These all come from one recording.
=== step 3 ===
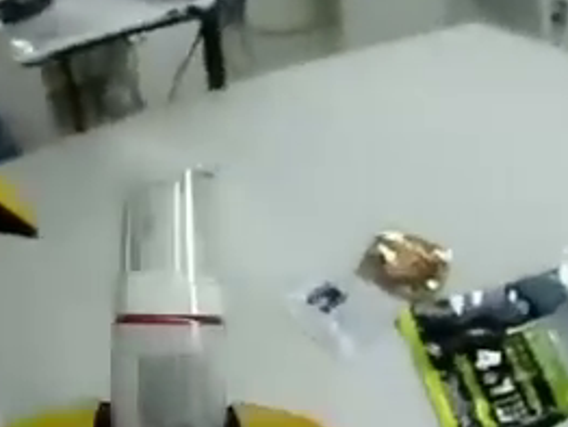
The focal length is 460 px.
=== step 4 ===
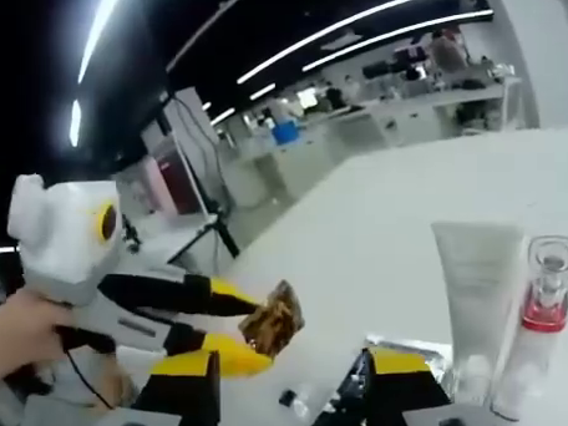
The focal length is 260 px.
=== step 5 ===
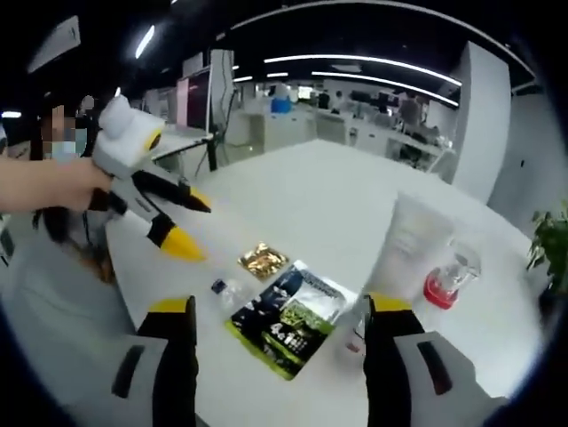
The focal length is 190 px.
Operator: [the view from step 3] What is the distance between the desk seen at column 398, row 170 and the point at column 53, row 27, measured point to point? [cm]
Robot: 49.5 cm
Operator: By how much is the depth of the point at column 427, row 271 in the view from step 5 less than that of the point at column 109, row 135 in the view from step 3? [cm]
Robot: 41.7 cm
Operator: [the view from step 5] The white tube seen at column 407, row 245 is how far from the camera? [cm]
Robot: 12.8 cm
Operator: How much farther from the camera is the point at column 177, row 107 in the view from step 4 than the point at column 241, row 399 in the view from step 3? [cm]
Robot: 376.0 cm
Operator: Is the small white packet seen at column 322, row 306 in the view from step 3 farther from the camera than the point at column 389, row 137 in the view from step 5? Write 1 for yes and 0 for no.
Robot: 0
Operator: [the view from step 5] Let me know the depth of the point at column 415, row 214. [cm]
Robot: 11.8 cm
